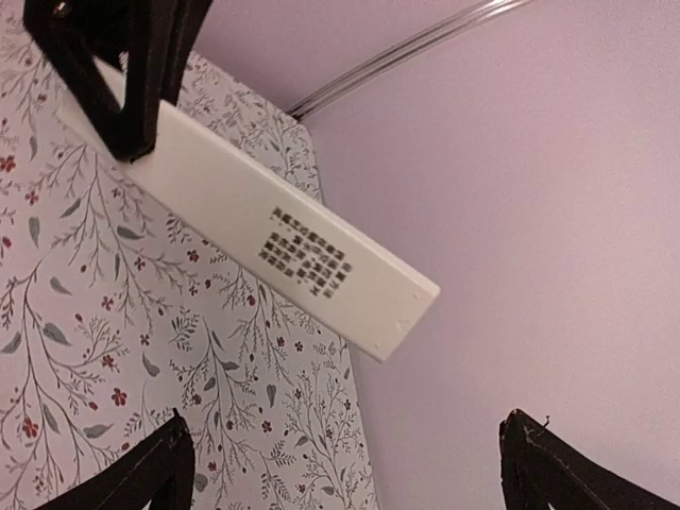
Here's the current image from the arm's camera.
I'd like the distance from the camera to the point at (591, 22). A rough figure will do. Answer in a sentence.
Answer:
In camera coordinates, the point at (591, 22) has a depth of 497 millimetres.
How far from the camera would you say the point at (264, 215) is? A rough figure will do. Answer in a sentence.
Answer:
In camera coordinates, the point at (264, 215) has a depth of 98 millimetres.
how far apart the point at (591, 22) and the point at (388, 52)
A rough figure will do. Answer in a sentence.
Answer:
Measured point to point, the point at (591, 22) and the point at (388, 52) are 445 millimetres apart.
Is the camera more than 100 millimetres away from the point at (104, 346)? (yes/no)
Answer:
yes
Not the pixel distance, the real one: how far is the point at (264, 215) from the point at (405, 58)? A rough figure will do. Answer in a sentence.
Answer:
The distance of the point at (264, 215) from the point at (405, 58) is about 758 millimetres.
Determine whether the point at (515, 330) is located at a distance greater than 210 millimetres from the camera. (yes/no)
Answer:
yes
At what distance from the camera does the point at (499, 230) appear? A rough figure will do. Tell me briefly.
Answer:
The point at (499, 230) is at a depth of 557 millimetres.
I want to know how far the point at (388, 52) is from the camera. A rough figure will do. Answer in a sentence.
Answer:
The photo places the point at (388, 52) at a depth of 712 millimetres.
